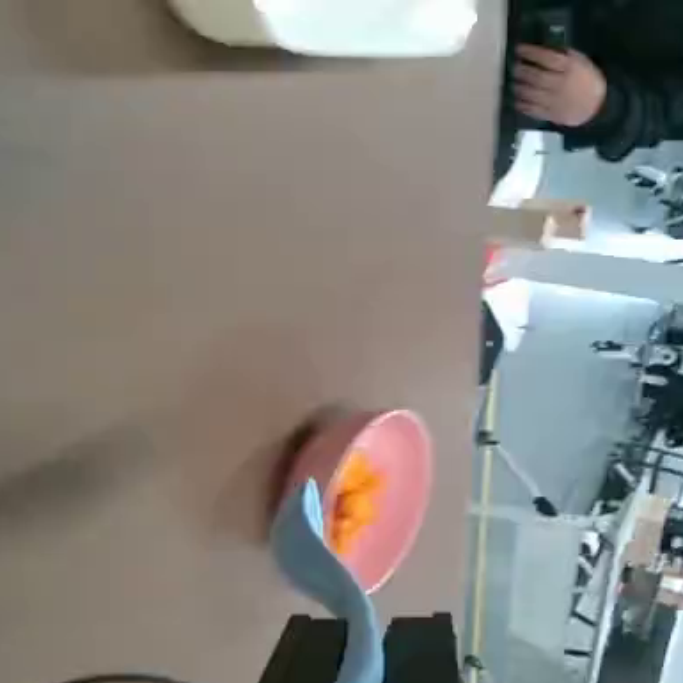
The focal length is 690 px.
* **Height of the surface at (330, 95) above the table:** 0.0 centimetres.
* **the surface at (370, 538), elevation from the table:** 3.2 centimetres.
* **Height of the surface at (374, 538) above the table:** 3.5 centimetres.
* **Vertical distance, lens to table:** 26.3 centimetres.
